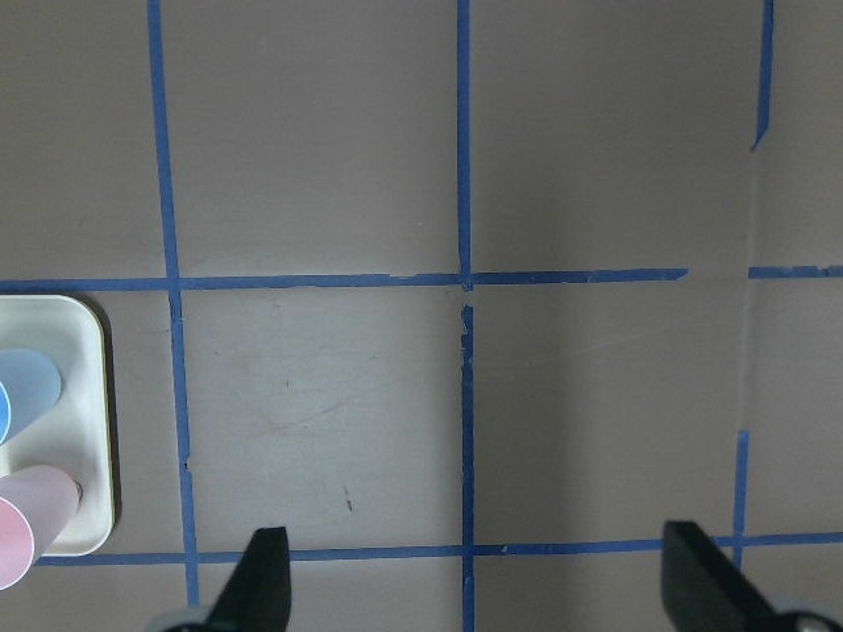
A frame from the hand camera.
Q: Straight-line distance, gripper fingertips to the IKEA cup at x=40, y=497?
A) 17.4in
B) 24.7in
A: A
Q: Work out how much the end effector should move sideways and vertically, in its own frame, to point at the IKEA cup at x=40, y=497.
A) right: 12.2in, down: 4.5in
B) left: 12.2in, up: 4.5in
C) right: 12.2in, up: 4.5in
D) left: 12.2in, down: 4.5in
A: D
